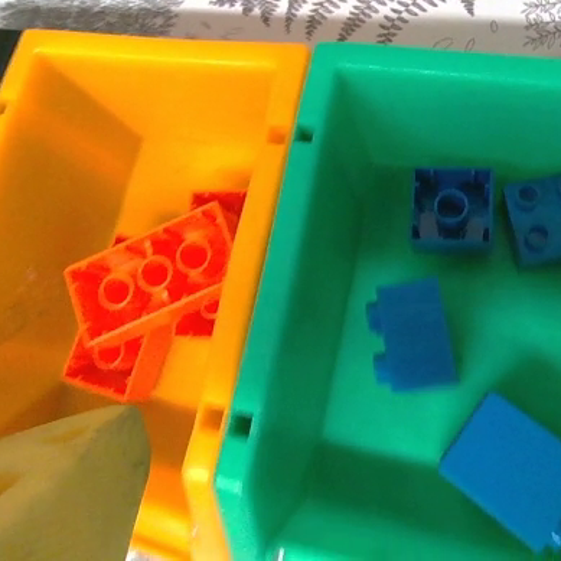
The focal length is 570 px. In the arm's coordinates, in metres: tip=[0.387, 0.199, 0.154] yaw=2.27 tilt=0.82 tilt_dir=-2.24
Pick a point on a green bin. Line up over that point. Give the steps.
Green bin: at (333, 303)
Where the gripper would land: (428, 424)
Gap right in the picture ≈ -0.031 m
Gap up in the picture ≈ 0.044 m
Picture right, in the arm's axes = (cos(yaw), sin(yaw)) = (cos(2.27), sin(2.27)) = (-0.644, 0.765)
Picture up, in the arm's axes = (-sin(yaw), cos(yaw)) = (-0.765, -0.644)
Move = gap right · picture right + gap up · picture up = -0.031 · (-0.644, 0.765) + 0.044 · (-0.765, -0.644) = (-0.014, -0.052) m
Goal = tip + move = (0.387, 0.199) + (-0.014, -0.052) = (0.373, 0.147) m
Distance to move = √((-0.014)² + (-0.052)²) = 0.054 m
Already lined up (within 0.02 m)? 0.054 ≥ 0.02, so no
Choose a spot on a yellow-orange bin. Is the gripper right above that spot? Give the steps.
Yellow-orange bin: at (45, 144)
Where the gripper would land: (428, 424)
Gap right in the picture ≈ -0.141 m
Gap up in the picture ≈ 0.108 m
Picture right, in the arm's axes = (cos(yaw), sin(yaw)) = (cos(2.27), sin(2.27)) = (-0.644, 0.765)
Picture up, in the arm's axes = (-sin(yaw), cos(yaw)) = (-0.765, -0.644)
Move = gap right · picture right + gap up · picture up = -0.141 · (-0.644, 0.765) + 0.108 · (-0.765, -0.644) = (0.008, -0.177) m
Goal = tip + move = (0.387, 0.199) + (0.008, -0.177) = (0.395, 0.022) m
Distance to move = √(0.008² + (-0.177)²) = 0.177 m
Lined up (within 0.02 m)? 0.177 ≥ 0.02, so no
